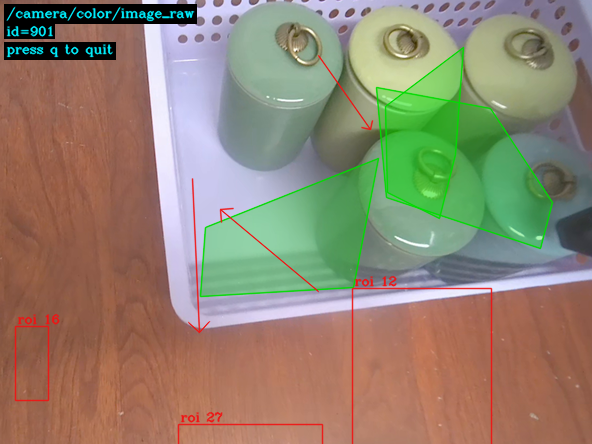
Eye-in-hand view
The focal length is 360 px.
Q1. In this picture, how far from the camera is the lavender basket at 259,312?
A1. 20.1 cm

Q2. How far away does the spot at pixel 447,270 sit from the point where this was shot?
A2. 32.1 cm

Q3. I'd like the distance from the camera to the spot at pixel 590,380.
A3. 34.2 cm

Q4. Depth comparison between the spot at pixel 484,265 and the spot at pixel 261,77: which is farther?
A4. The spot at pixel 484,265

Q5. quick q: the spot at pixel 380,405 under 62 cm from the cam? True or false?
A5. True

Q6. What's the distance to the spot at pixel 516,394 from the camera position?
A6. 32.0 cm

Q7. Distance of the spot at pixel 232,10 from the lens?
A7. 32.5 cm

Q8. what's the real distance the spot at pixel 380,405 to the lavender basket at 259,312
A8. 14.5 cm

